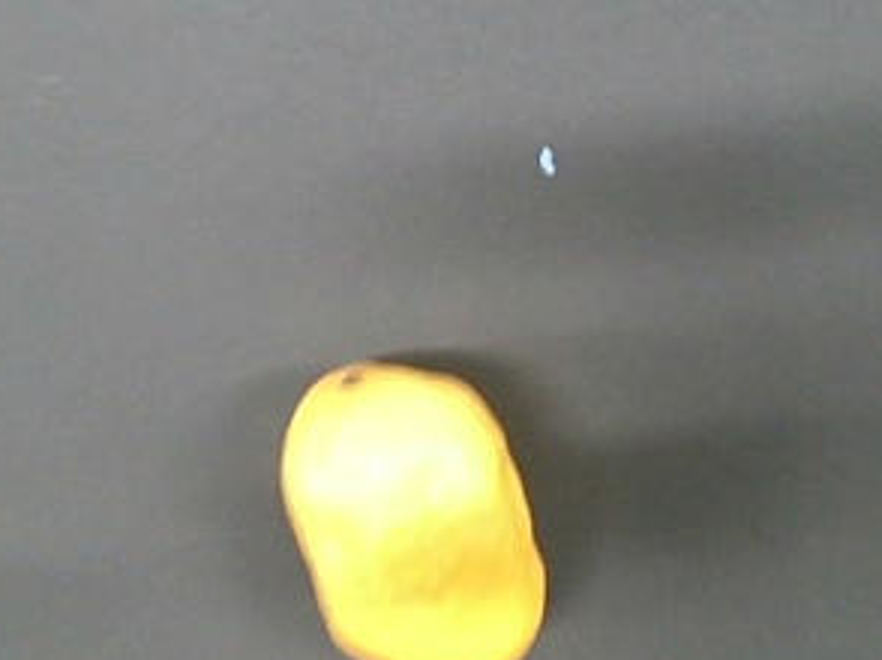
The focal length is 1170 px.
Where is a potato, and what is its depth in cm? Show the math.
Location: (412, 523)
Edge pixels: (304, 563), (526, 489)
Size in pixels = sqrt((526 - 304)^2 + (563 - 489)^2) = 234 px
True size ≈ 5.7 cm
Depth = focal length * true size / size in pixels = 1170 * 5.7 / 234 = 28.5 cm
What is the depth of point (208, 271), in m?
0.30
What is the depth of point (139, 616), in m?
0.34
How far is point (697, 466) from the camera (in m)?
0.32
